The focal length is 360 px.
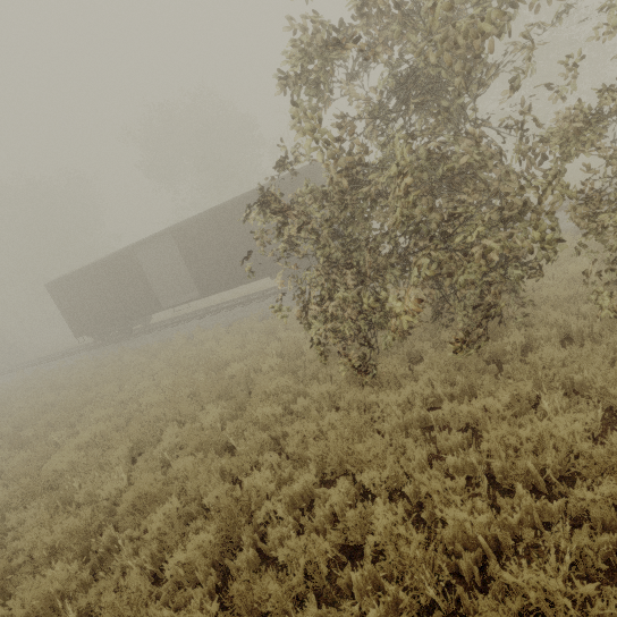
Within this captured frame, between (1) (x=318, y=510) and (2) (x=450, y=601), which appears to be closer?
(2) (x=450, y=601)

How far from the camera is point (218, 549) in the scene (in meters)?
4.65

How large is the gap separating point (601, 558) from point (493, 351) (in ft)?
12.1

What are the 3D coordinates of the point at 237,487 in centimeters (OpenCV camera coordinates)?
(-98, 250, 508)

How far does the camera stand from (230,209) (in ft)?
53.8

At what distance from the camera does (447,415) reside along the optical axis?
208 inches

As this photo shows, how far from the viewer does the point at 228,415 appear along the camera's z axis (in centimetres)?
829

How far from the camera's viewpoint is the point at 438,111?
570 centimetres

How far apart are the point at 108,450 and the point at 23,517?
174cm

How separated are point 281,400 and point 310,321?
188cm

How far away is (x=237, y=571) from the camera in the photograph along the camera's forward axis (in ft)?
14.2

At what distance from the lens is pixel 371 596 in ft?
11.5

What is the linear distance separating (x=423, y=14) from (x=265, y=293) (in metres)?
16.1

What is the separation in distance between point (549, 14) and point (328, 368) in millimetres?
25010

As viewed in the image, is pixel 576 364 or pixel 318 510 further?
pixel 576 364

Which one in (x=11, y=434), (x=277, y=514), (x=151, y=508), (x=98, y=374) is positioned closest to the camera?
(x=277, y=514)

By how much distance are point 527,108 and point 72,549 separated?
366 inches

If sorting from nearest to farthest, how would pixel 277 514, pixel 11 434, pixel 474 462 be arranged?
pixel 474 462 → pixel 277 514 → pixel 11 434

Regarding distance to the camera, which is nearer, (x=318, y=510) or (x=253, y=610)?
(x=253, y=610)

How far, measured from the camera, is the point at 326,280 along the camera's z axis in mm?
6966

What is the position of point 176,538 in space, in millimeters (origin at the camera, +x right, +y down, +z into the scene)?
(-1753, 3070, 4873)
